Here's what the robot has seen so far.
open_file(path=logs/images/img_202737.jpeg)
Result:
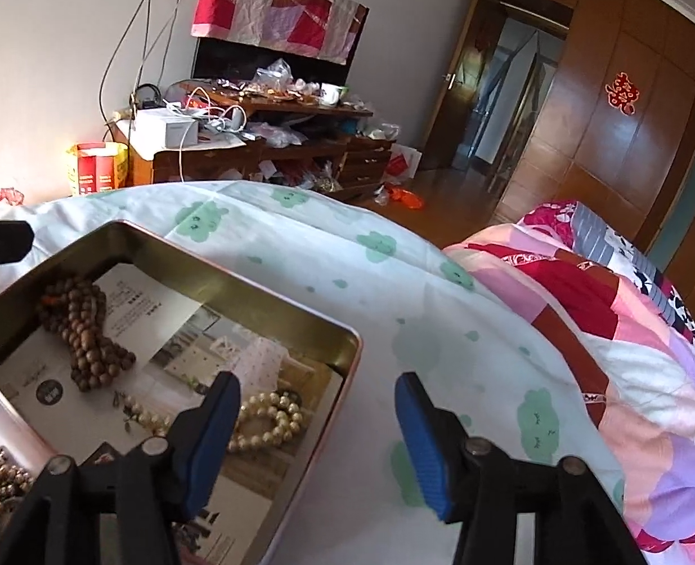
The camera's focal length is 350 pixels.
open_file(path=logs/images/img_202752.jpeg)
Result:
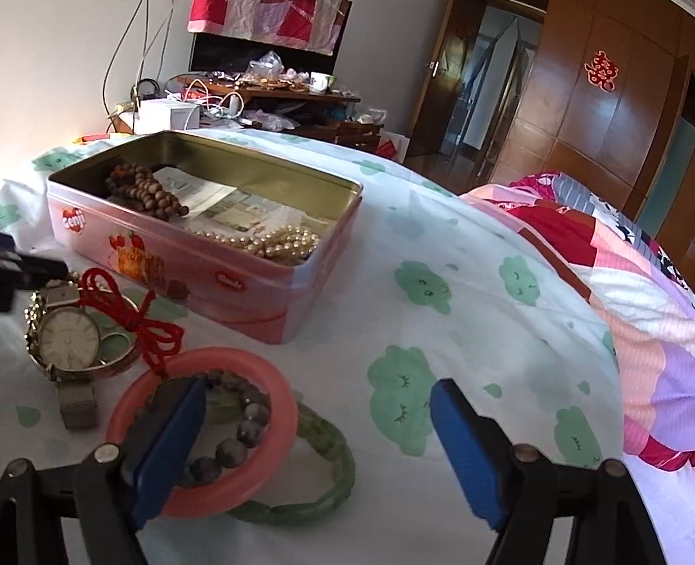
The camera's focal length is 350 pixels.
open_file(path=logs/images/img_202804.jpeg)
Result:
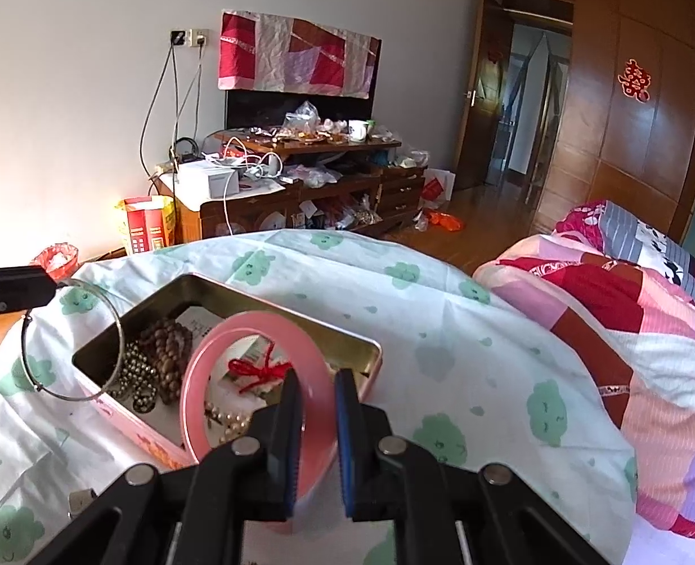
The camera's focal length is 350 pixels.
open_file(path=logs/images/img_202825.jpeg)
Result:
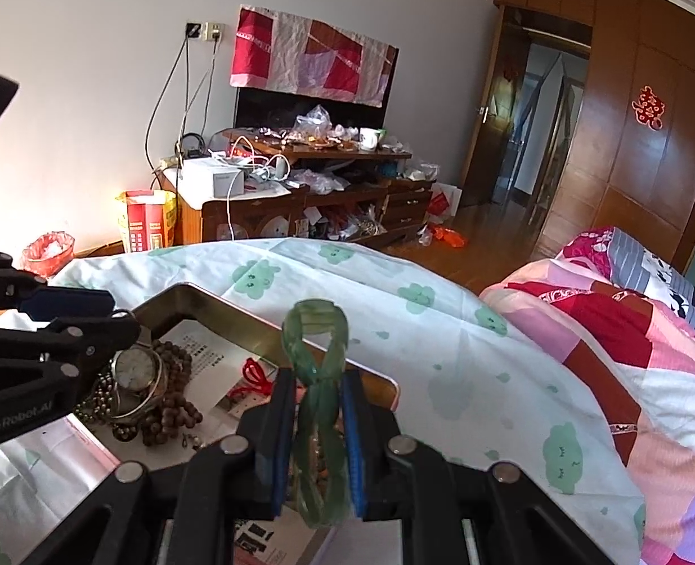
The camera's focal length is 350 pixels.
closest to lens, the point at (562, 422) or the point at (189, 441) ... the point at (189, 441)
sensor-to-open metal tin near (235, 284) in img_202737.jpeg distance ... 21.0cm
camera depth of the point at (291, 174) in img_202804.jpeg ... 136.2cm
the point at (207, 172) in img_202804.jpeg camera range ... 104.9cm
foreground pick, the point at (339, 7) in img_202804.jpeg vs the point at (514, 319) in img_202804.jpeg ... the point at (514, 319) in img_202804.jpeg
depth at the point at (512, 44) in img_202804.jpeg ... 304.3cm
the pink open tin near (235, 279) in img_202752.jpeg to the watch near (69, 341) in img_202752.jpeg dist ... 8.5cm
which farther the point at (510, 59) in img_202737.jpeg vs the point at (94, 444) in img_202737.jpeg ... the point at (510, 59) in img_202737.jpeg
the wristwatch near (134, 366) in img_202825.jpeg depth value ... 19.3cm
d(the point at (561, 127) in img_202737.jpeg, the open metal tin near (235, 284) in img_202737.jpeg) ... 299.8cm
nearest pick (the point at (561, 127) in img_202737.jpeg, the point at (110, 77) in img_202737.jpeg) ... the point at (110, 77) in img_202737.jpeg
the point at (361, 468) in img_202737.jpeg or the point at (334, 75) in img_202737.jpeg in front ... the point at (361, 468) in img_202737.jpeg
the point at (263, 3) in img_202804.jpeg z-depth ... 119.5cm
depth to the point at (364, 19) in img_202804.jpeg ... 161.0cm
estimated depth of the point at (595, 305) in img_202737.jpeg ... 57.3cm
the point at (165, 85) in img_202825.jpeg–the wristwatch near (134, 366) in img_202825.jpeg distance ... 137.6cm
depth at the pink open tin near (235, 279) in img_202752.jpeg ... 15.7cm
